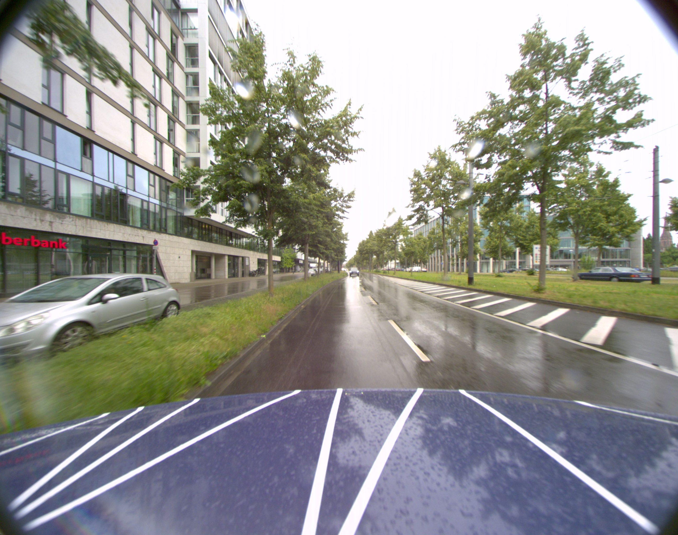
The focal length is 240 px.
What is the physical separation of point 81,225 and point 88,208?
5.48 feet

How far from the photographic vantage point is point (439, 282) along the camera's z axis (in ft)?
71.8

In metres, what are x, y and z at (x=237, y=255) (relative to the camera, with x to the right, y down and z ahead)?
(-15.96, -2.23, 37.07)

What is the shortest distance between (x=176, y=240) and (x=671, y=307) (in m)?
31.3

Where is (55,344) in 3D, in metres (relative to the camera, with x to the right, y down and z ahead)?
(-4.87, 1.27, 4.07)

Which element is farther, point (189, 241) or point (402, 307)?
point (189, 241)

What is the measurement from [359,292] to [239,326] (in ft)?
36.2

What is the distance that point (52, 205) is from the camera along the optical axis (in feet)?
50.8

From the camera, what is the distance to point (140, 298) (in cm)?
592

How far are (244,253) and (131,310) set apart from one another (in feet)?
116

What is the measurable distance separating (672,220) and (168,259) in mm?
46205

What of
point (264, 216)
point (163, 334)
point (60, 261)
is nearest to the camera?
point (163, 334)

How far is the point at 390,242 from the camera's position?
124ft

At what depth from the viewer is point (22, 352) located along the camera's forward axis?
3717 millimetres

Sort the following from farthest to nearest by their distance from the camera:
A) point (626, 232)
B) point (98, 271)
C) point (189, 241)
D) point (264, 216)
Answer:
point (626, 232), point (189, 241), point (98, 271), point (264, 216)

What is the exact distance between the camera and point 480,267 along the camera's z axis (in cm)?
7589

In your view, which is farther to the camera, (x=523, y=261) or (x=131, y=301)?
(x=523, y=261)

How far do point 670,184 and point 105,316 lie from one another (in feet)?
92.7

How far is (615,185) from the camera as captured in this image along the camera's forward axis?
18.8m

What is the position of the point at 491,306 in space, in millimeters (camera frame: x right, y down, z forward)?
(6086, 1448, 9572)

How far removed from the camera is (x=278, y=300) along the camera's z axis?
9.70 m

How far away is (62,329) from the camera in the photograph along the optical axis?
13.7ft
